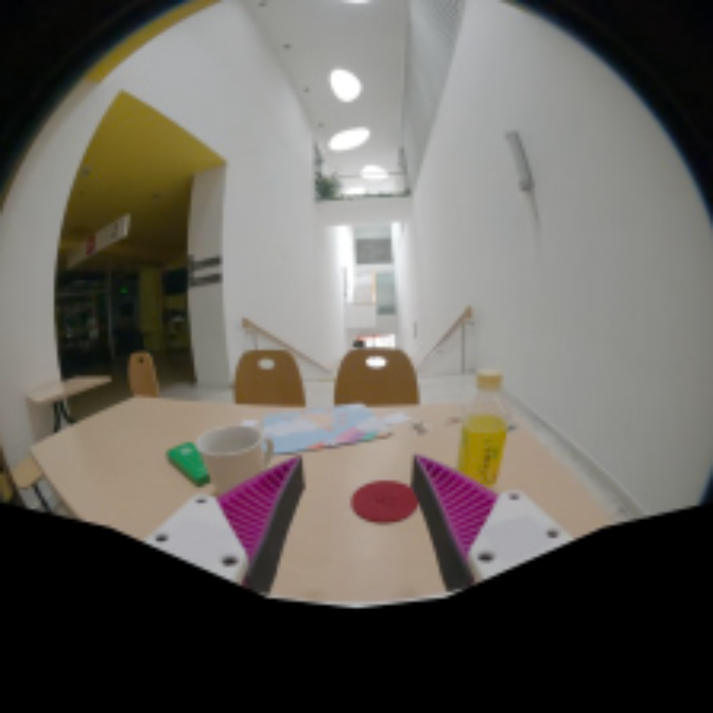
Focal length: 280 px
- lens-to-cream mug at x=233, y=456 distance (cm): 28.1
- depth reading for pixel x=354, y=444 (cm): 50.6
- the red round coaster at x=386, y=501 camera distance (cm): 33.1
- the yellow bottle at x=485, y=434 camera distance (cm): 28.8
- Distance (the red round coaster at x=386, y=501, the light wooden table at x=319, y=542) (cm): 10.9
